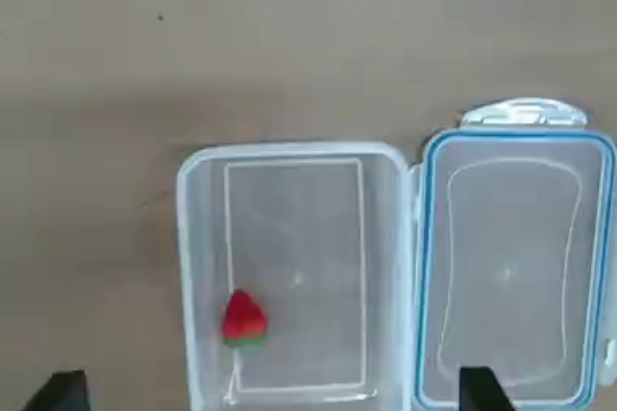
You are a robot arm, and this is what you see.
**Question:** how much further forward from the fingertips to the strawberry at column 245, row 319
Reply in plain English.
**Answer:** 24.8 cm from the fingertips.

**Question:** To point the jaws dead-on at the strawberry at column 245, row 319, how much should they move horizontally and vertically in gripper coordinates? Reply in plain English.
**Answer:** It's 3.7 cm to the left and 8.4 cm down.

